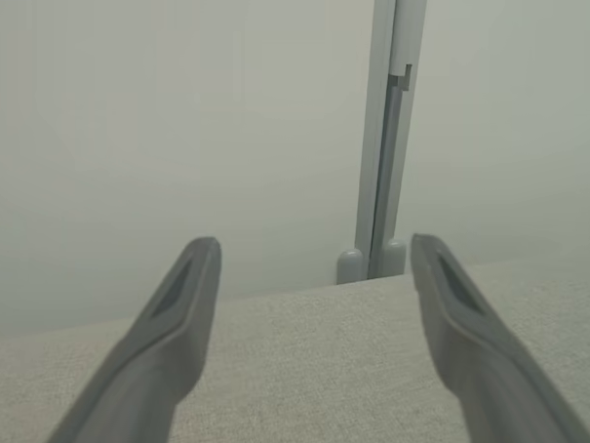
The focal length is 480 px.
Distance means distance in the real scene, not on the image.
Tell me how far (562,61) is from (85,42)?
0.636 m

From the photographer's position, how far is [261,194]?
628mm

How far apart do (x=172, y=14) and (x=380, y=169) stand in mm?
340

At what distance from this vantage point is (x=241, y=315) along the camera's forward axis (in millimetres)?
364

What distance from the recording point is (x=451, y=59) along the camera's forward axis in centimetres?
62.9

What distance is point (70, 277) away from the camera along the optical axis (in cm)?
59.8

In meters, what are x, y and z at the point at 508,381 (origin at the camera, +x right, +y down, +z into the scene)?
(0.030, 0.023, 0.066)

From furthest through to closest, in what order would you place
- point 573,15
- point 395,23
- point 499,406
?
1. point 573,15
2. point 395,23
3. point 499,406

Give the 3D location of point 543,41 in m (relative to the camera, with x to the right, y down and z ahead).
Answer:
(0.354, -0.257, 0.653)

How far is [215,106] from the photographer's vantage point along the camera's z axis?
562 mm

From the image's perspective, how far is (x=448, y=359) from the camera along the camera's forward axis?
79 mm

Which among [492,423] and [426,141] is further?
[426,141]

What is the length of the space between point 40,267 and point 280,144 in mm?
321

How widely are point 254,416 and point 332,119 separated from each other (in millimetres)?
427

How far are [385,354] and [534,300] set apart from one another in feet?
0.488

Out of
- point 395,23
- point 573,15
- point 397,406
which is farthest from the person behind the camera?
point 573,15

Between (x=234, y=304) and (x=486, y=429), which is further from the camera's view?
(x=234, y=304)

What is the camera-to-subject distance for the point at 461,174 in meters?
0.716

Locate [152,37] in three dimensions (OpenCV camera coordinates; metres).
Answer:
(-0.150, -0.194, 0.511)

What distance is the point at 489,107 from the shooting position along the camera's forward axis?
0.677 meters

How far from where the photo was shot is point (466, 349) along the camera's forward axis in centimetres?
7.4

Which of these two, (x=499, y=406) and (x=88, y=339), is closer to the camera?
(x=499, y=406)

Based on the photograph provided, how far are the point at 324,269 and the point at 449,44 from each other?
1.176 ft
